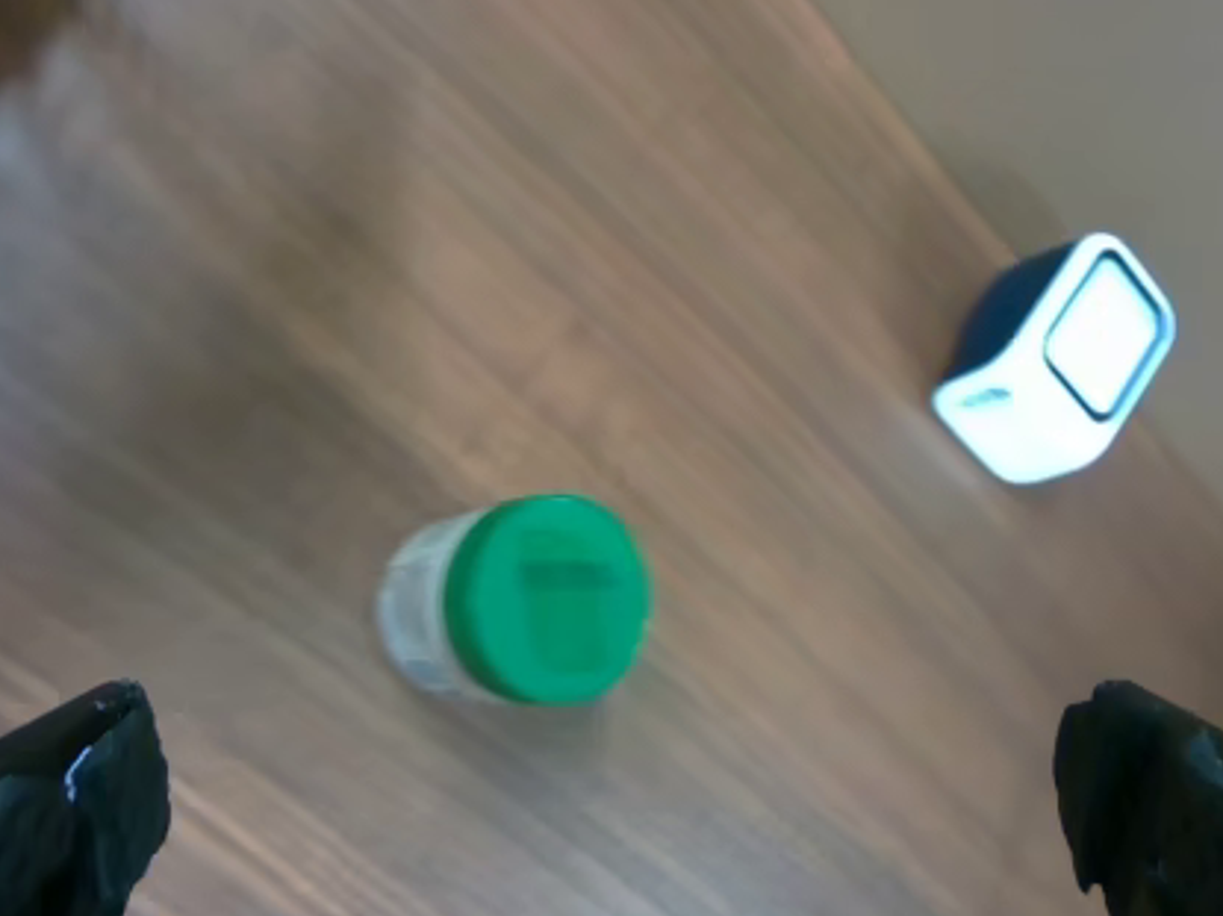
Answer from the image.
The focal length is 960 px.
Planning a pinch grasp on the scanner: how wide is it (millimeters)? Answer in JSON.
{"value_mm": 141}
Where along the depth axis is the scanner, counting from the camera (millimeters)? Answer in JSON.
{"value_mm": 520}
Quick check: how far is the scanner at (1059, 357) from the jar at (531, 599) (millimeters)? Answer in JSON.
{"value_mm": 358}
